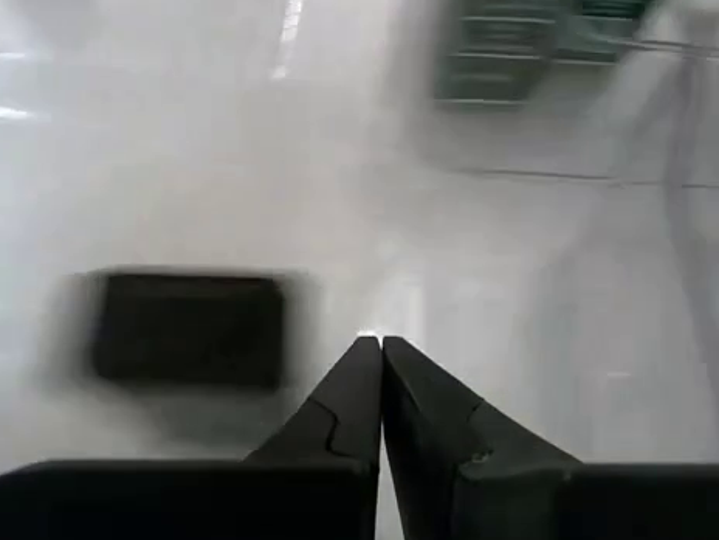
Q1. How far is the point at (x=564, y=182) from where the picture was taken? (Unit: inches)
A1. 10.2 in.

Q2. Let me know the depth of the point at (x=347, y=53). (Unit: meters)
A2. 0.292 m.

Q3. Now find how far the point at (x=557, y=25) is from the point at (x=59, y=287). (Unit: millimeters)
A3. 254 mm.

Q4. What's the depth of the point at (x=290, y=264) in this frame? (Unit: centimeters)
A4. 22.5 cm.

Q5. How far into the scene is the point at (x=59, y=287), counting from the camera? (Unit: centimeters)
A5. 21.0 cm.

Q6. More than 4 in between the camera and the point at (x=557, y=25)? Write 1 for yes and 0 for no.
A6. 1

